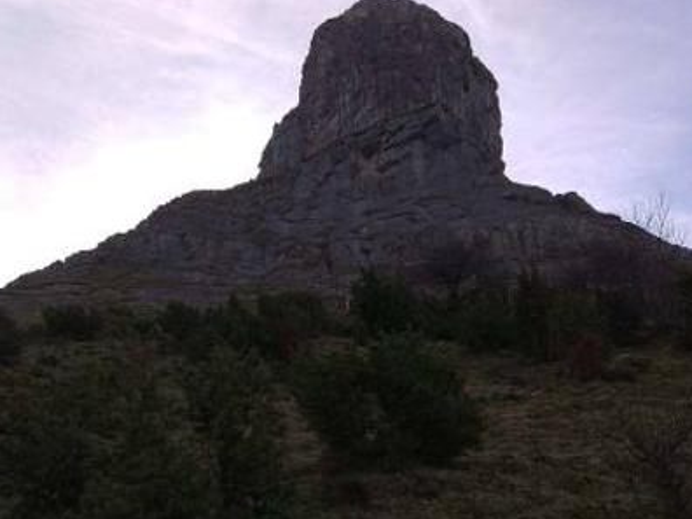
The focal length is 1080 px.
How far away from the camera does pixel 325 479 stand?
13132 millimetres

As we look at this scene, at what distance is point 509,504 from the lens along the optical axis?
11.9 metres

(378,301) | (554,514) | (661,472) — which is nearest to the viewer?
(661,472)

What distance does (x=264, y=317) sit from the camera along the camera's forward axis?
30.4 metres

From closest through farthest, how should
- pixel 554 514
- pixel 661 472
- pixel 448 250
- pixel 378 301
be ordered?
pixel 661 472 → pixel 554 514 → pixel 378 301 → pixel 448 250

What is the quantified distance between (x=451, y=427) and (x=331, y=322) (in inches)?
803

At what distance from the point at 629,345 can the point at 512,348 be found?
3.65m

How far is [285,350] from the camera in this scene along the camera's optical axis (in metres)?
26.2

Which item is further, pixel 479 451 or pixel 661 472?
pixel 479 451

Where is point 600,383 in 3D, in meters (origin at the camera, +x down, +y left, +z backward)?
(2.55, -5.22, -21.86)

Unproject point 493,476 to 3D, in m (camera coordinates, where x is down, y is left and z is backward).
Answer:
(2.73, -1.86, -13.46)

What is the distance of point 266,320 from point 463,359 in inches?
208

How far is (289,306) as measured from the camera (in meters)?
33.6

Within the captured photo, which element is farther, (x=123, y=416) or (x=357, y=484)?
(x=357, y=484)

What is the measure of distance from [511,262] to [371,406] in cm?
5894

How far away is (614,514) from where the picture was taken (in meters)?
6.22

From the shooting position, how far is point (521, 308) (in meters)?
28.6

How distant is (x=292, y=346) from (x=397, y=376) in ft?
39.3

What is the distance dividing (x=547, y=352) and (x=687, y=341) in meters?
4.26

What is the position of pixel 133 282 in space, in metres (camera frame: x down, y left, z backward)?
(1.58, 14.62, -74.80)

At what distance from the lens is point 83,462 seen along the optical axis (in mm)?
7864

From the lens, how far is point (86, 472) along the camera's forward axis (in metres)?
7.82
